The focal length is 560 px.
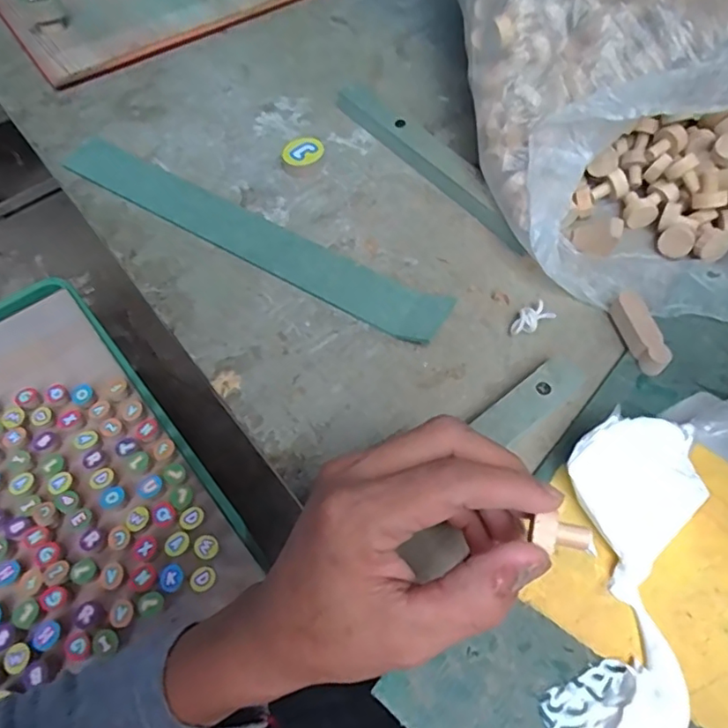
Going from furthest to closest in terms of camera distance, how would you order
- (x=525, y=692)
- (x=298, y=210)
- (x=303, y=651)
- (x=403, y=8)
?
(x=403, y=8), (x=298, y=210), (x=525, y=692), (x=303, y=651)

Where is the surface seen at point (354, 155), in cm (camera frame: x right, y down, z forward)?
(-0.7, -15.1, 40.3)

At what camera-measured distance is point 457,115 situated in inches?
16.89

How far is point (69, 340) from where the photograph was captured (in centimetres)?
89.1

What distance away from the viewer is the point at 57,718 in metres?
0.26

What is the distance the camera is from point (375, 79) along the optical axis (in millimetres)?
449

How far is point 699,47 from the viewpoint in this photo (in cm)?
31.1

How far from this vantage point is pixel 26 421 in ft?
2.56

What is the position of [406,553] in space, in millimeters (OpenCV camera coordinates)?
(19, 82, 241)

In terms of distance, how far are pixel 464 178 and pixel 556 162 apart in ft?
0.20

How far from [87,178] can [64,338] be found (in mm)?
585

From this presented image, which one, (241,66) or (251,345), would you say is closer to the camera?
(251,345)

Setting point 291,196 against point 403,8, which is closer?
point 291,196

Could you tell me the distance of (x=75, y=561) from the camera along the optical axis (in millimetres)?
695

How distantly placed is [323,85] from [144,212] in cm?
19.2

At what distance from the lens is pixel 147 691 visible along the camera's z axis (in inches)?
9.74

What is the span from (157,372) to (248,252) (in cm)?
94.1

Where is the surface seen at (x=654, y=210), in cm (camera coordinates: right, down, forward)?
(18.6, -9.8, 35.8)

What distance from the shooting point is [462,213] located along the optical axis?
1.244 feet

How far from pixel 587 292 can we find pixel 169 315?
25.1 cm

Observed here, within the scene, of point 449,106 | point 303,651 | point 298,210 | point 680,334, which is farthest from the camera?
point 449,106

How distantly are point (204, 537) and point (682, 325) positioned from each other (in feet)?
1.95

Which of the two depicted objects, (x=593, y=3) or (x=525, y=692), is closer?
(x=525, y=692)
